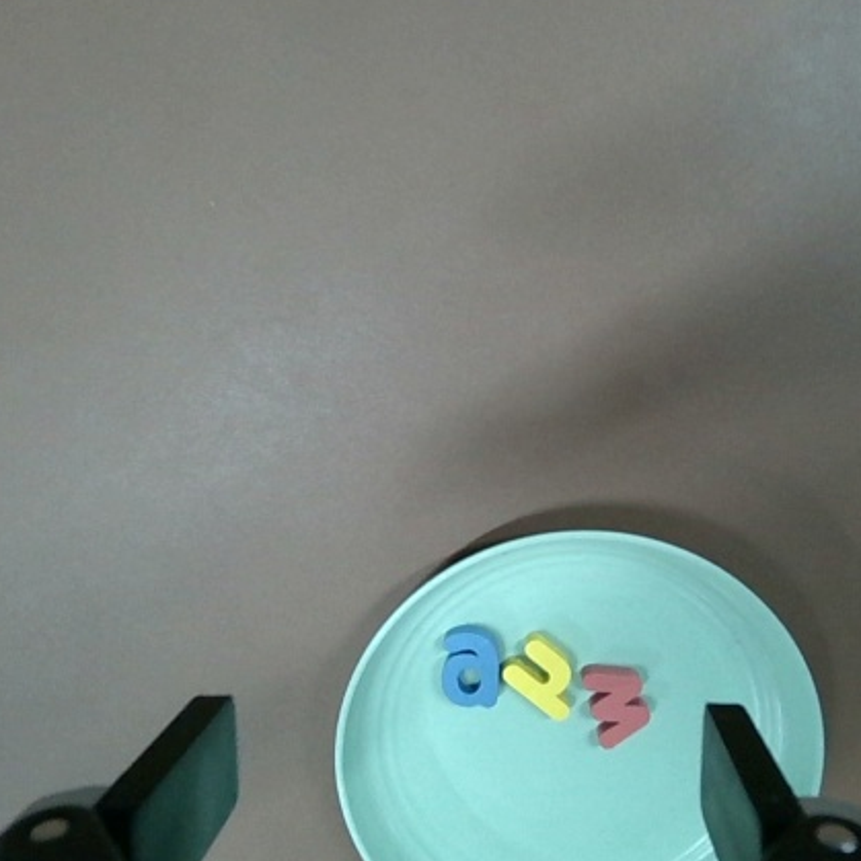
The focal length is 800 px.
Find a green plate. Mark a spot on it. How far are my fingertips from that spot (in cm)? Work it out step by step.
Where the fingertips would meet: at (472, 743), depth ≈ 16.4 cm
Green plate: at (496, 814), depth ≈ 35.1 cm
Forward = object depth − fingertip depth = 35.1 − 16.4 = 18.7 cm
Right of the fingertips ≈ -0.1 cm
Down from the fingertips ≈ 10.3 cm
Total distance = √(forward² + right² + down²) = √(18.7² + (-0.1)² + 10.3²) = 21.3 cm
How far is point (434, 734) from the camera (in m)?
0.34
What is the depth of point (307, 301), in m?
0.32
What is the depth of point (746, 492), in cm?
33.1
